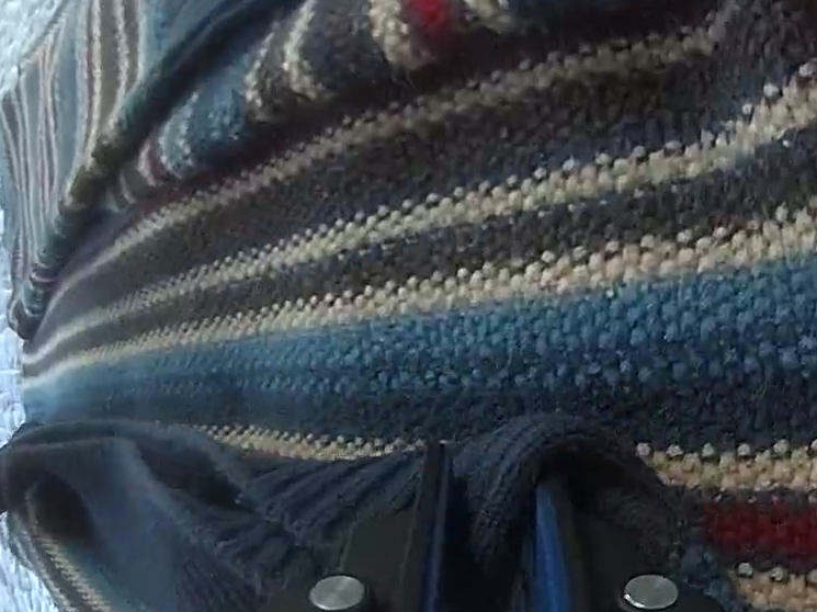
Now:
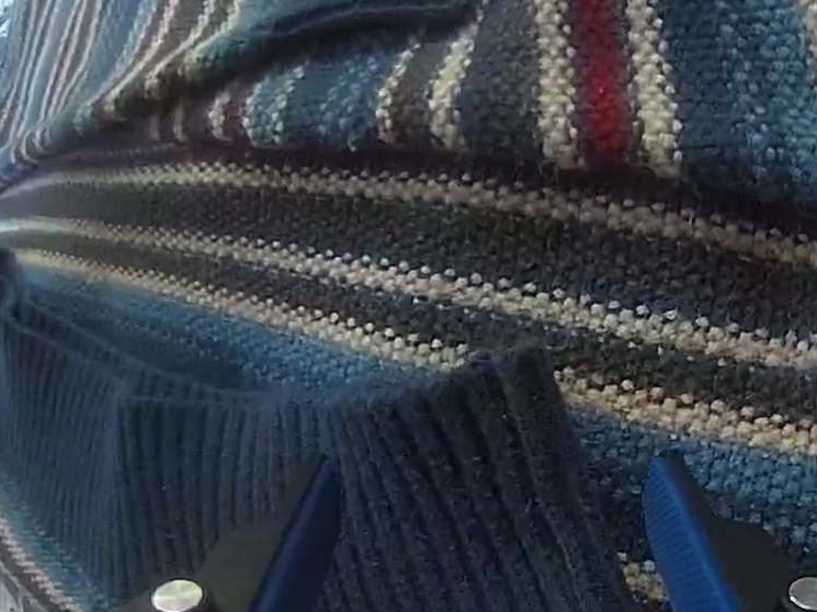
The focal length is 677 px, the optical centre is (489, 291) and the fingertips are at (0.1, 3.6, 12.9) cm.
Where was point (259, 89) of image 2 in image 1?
[168, 126]
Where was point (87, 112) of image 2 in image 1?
[56, 214]
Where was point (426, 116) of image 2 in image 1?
[284, 79]
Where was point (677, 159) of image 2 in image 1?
[504, 4]
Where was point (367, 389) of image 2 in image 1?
[330, 363]
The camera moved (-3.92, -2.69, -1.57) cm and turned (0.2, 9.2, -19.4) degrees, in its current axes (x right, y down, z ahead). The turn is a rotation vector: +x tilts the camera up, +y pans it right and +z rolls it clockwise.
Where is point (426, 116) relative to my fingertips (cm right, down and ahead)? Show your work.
Match in image 1: (284, 79)
Lens distortion: large, but it has little effect on this depth
Corrected for the turn = (284, 79) rotated by (-0.2, -9.2, 19.4) degrees = (250, -8)
Disparity in x = 250 - 426 = -176 px
Pixels from centre = 250 - 489 = -239 px
Depth = (focal length * move right - pixels from centre * move ahead) / disparity = (677 * (-3.92) - (-239) * (-1.57)) / (-176) = (-2653.84 - 375.23) / (-176) = -3029.07 / (-176) = 17.2 cm
Right of the camera: about -1.6 cm
Down from the camera: about -4.6 cm
From the fingertips = (right, down, depth) - fingertips = (-1.6, -4.6, 17.2) - (0.1, 3.6, 12.9) = (-1.7, -8.2, 4.3) cm
Is that point where the fingertips would close? no
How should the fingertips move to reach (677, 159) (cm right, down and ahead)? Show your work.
Match in image 1: (504, 4)
Lens distortion: large, but it has little effect on this depth
Corrected for the turn = (504, 4) rotated by (-0.2, -9.2, 19.4) degrees = (491, 10)
Disparity in x = 491 - 677 = -186 px
Pixels from centre = 491 - 489 = 2 px
Depth = (focal length * move right - pixels from centre * move ahead) / disparity = (677 * (-3.92) - 2 * (-1.57)) / (-186) = (-2653.84 - (-3.14)) / (-186) = -2650.7 / (-186) = 14.3 cm
Right of the camera: about 4.1 cm
Down from the camera: about -2.9 cm
From the fingertips = (right, down, depth) - fingertips = (4.1, -2.9, 14.3) - (0.1, 3.6, 12.9) = (4.0, -6.5, 1.4) cm
Is that point where the fingertips would close? no
